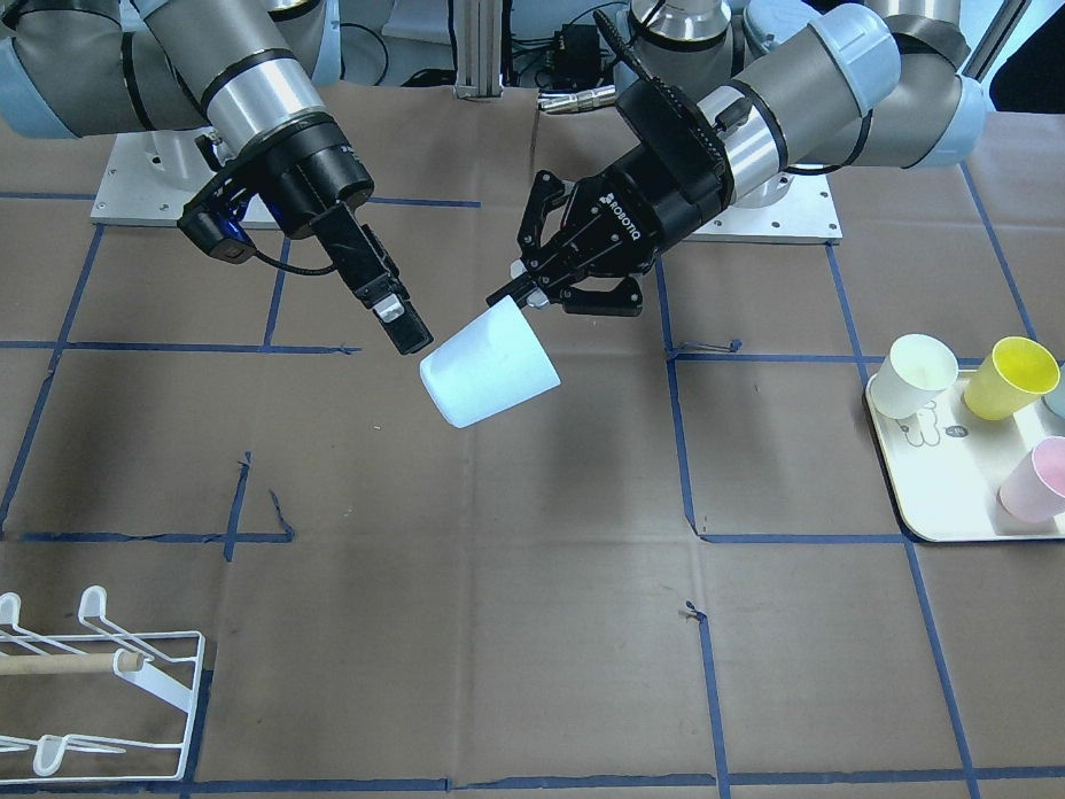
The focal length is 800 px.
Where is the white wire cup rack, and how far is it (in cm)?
(103, 703), 75.0 cm
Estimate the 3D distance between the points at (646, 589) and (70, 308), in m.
0.77
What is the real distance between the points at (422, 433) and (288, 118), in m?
0.43
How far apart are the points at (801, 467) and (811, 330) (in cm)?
20.2
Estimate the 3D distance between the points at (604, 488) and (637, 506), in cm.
4.2
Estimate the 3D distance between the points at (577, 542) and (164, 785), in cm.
44.9
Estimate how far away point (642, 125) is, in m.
0.51
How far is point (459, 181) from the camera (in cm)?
110.2
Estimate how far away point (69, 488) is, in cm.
86.3
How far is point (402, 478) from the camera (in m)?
0.88
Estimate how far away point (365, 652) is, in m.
0.79
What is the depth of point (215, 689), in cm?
76.6
